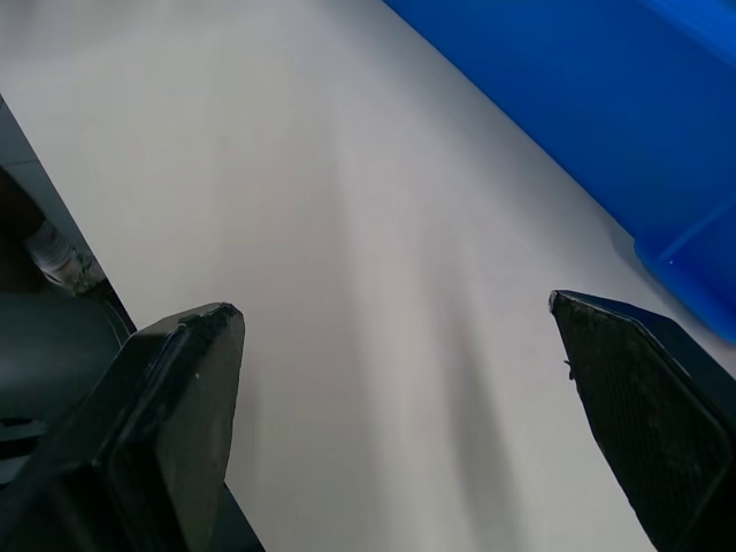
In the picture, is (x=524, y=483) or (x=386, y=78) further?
(x=386, y=78)

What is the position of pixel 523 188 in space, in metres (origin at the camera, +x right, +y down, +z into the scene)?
(0.065, -0.035, 0.187)

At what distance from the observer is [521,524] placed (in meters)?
0.131

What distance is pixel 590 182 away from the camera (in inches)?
7.39

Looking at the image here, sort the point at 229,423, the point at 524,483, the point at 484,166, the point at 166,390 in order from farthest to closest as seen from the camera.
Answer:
the point at 484,166
the point at 524,483
the point at 229,423
the point at 166,390

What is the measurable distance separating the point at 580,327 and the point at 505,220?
99 millimetres

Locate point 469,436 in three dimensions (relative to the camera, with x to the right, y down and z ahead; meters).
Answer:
(0.032, 0.052, 0.142)

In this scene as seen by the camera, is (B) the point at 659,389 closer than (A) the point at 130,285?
Yes

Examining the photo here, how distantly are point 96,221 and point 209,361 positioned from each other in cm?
15.5

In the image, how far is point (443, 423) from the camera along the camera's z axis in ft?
0.474

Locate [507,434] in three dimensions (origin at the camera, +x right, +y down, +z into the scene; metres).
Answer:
(0.044, 0.051, 0.143)

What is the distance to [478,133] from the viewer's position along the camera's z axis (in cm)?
19.9

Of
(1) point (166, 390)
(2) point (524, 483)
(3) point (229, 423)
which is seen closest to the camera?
(1) point (166, 390)

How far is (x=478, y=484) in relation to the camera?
136mm

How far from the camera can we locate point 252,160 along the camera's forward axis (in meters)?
0.195

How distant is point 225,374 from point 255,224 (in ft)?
0.357

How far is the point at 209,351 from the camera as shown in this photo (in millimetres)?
74

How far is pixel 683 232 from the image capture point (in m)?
0.153

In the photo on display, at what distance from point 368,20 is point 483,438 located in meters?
0.203

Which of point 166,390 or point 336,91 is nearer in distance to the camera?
point 166,390

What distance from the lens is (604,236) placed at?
0.573 ft

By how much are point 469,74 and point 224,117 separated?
11.8cm

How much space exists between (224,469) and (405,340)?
0.087 metres
